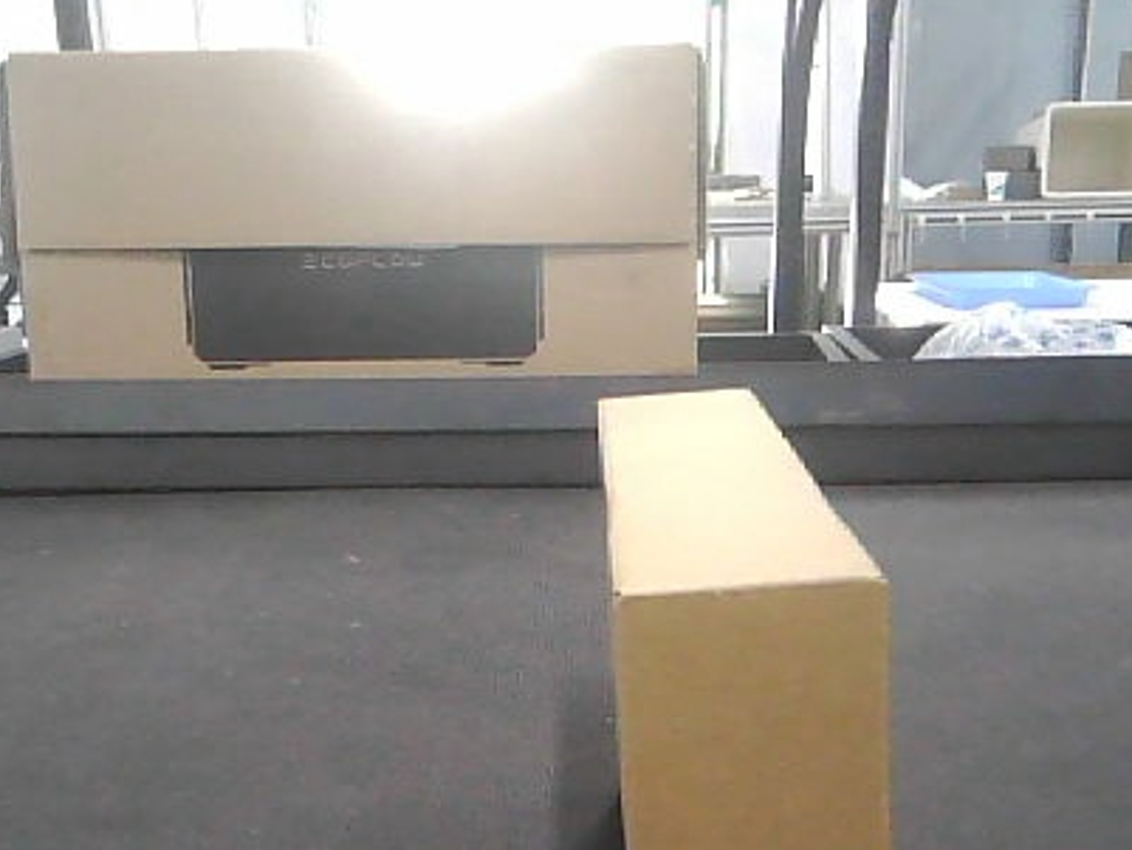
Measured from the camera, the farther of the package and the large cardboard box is the large cardboard box.
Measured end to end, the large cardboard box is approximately 0.479 m.
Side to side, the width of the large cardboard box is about 0.206 m.
